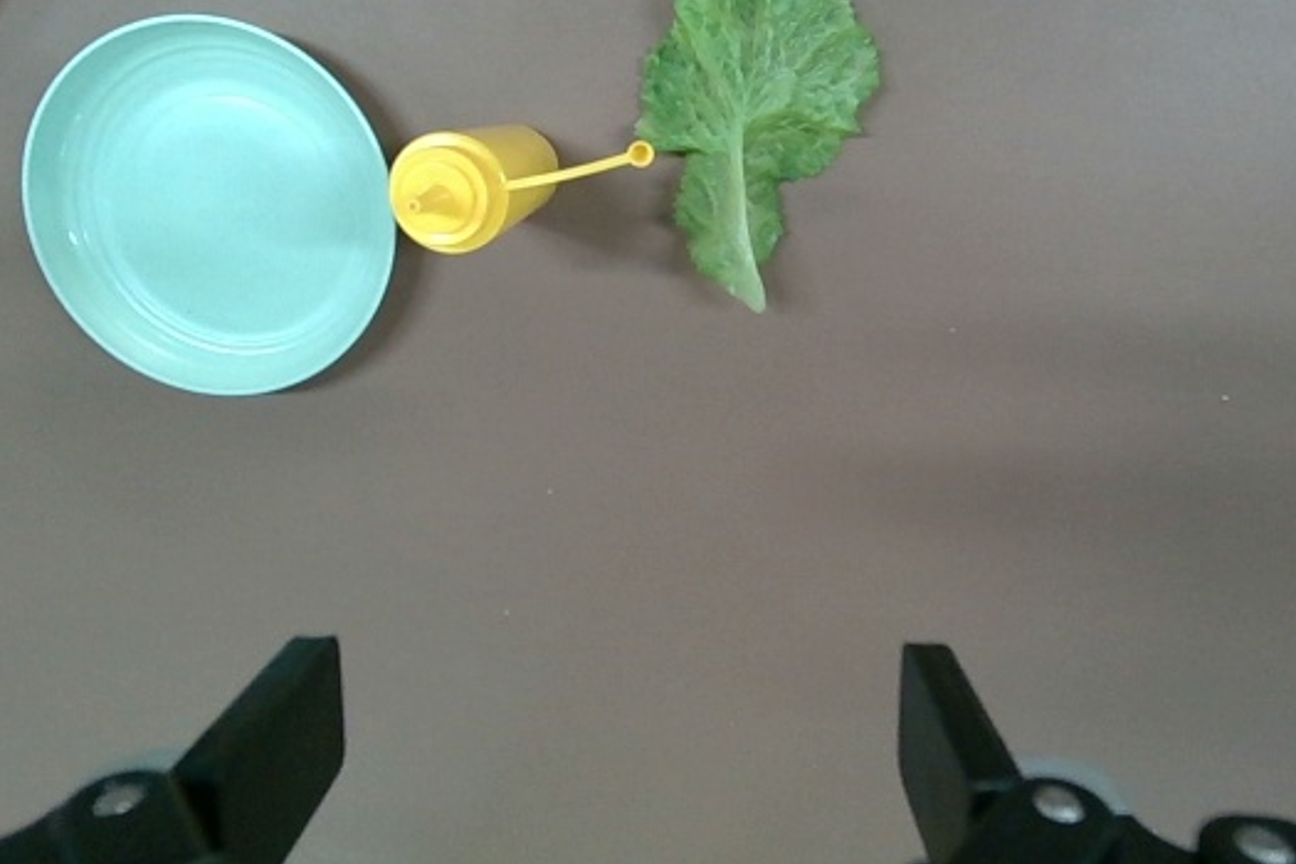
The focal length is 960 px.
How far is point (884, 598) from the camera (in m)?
0.56
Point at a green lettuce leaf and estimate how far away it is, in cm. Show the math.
Pixel: (761, 77)
Edge pixels: (644, 67), (826, 166)
Size in the image = √((826 − 644)² + (166 − 67)²) = 207 px
Actual size ≈ 10.8 cm
Depth = focal length × actual size ÷ size in the image = 960 × 10.8 ÷ 207 = 50.1 cm
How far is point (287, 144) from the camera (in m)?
0.50
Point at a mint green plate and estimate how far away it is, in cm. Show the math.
Pixel: (206, 183)
Edge pixels: (208, 18), (208, 391)
Size in the image = 391 − 18 = 373 px
Actual size ≈ 19.6 cm
Depth = focal length × actual size ÷ size in the image = 960 × 19.6 ÷ 373 = 50.4 cm
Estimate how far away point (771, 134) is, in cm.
48.5
